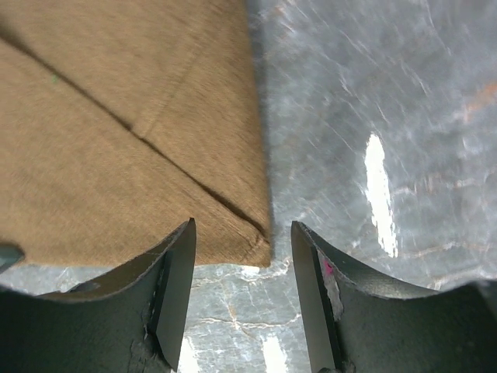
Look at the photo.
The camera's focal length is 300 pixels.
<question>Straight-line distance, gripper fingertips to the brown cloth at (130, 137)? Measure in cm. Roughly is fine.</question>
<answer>Something like 12 cm.</answer>
